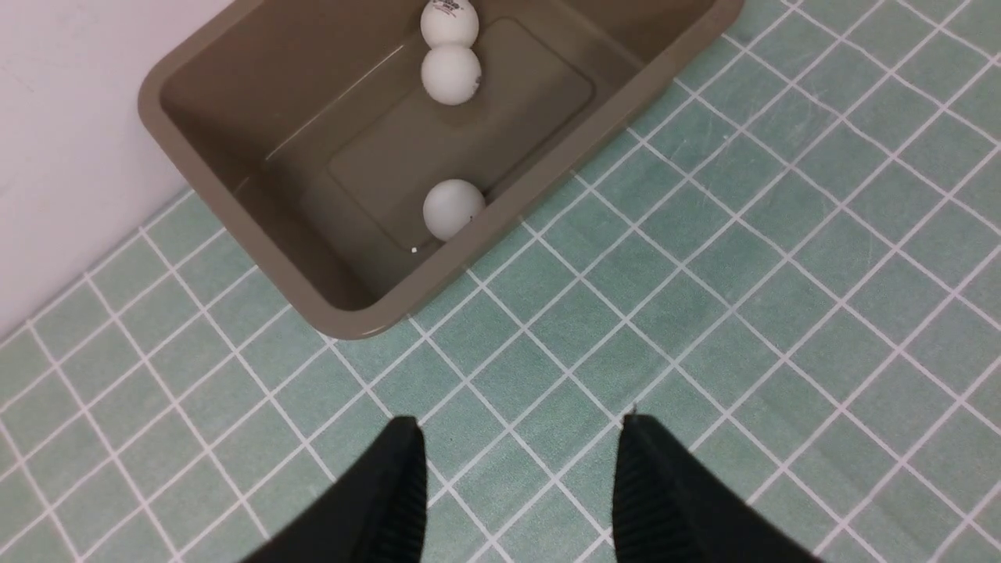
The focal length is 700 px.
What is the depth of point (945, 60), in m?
0.452
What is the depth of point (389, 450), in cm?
10.0
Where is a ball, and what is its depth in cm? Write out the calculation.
Position in the image: (453, 202)
Opposite edges: (427, 226), (472, 185)
Apparent size = √((472 - 427)² + (226 - 185)²) = 61 px
Physical size ≈ 3.7 cm
Depth = focal length · physical size / apparent size = 700 · 3.7 / 61 = 42.5 cm
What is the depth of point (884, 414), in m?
0.384
